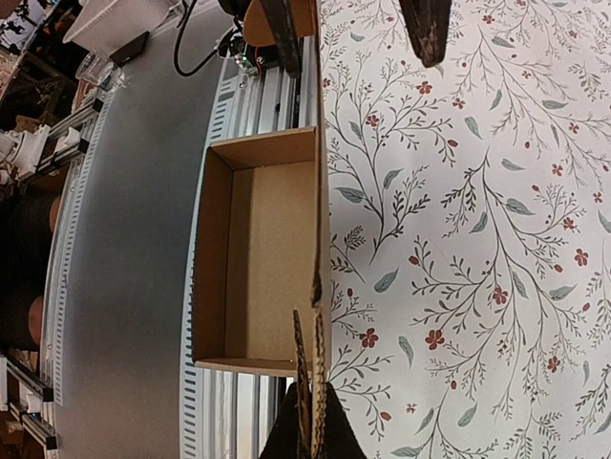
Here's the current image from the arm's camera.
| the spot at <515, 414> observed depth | 22.4 cm |
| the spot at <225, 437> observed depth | 31.8 cm |
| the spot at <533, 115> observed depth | 28.9 cm |
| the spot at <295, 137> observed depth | 24.5 cm |
